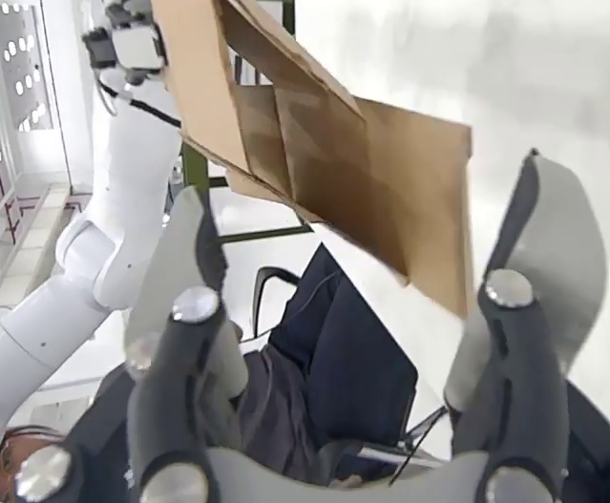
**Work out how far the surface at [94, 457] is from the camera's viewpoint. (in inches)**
3.1 in.

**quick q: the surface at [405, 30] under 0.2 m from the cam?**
No.

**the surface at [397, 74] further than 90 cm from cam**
No.

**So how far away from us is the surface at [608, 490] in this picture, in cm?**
6.4 cm.

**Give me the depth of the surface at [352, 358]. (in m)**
0.854 m.

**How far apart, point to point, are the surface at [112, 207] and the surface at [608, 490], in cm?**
50.5 cm.

